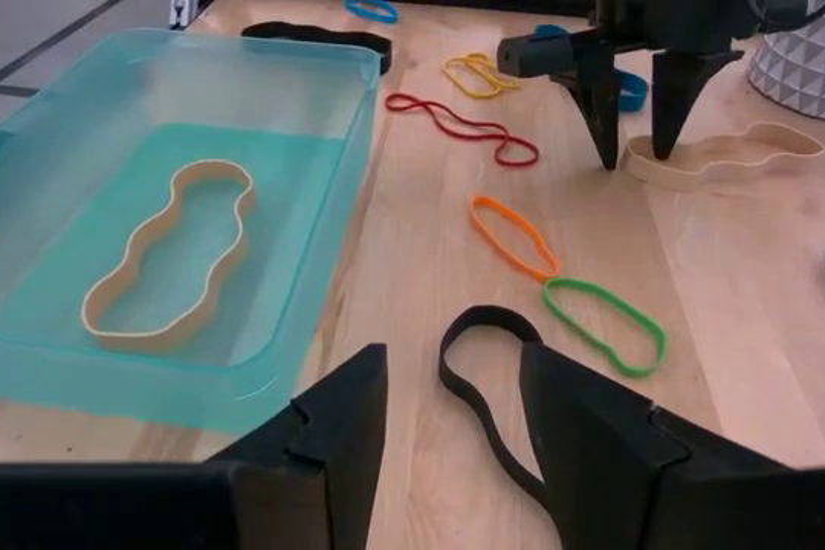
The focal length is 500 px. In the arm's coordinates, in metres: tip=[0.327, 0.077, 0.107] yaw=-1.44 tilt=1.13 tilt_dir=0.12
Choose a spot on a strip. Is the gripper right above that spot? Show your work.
Strip: pixel (155, 341)
Going straight down, the gripper lands at: (428, 532)
Error right in the picture ≈ -0.130 m
Error up in the picture ≈ 0.081 m
Picture right, in the arm's axes = (cos(yaw), sin(yaw)) = (cos(-1.44), sin(-1.44)) = (0.130, -0.991)
Picture up, in the arm's axes = (-sin(yaw), cos(yaw)) = (0.991, 0.130)
Move = error right · picture right + error up · picture up = -0.130 · (0.130, -0.991) + 0.081 · (0.991, 0.130) = (0.063, 0.139) m
Goal = tip + move = (0.327, 0.077) + (0.063, 0.139) = (0.390, 0.216) m
Distance to move = √(0.063² + 0.139²) = 0.153 m
Lined up (within 0.02 m)? 0.153 ≥ 0.02, so no
